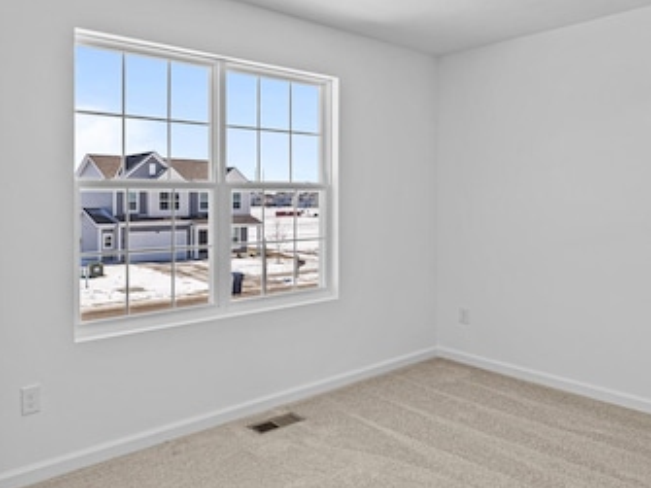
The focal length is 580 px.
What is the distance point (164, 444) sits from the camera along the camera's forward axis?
122 inches

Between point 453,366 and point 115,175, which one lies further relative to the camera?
point 453,366

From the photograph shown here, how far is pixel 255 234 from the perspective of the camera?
3738mm

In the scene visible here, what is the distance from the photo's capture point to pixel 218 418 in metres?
3.39

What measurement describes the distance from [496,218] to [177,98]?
2577mm

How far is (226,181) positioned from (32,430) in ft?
5.48

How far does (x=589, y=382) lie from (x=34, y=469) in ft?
11.2

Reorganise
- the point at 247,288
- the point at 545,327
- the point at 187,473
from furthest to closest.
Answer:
the point at 545,327 > the point at 247,288 > the point at 187,473

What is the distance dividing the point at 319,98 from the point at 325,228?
913 millimetres

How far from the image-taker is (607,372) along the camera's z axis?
13.4 feet

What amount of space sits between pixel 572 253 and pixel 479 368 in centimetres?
113

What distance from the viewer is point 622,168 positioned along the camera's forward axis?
3921mm

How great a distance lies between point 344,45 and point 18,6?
223 centimetres

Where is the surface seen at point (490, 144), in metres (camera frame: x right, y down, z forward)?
(1.22, -0.76, 4.53)

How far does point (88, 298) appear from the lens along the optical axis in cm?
289

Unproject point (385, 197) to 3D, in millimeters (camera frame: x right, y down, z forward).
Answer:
(432, -360, 4436)

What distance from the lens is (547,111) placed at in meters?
4.22

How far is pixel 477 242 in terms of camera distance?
15.3 ft

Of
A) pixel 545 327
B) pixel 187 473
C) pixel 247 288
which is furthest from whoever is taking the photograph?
pixel 545 327

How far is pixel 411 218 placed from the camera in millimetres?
4679

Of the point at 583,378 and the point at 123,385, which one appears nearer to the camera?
the point at 123,385

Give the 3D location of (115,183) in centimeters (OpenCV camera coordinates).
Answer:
(-110, -31, 291)

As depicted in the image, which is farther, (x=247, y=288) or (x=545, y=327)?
(x=545, y=327)
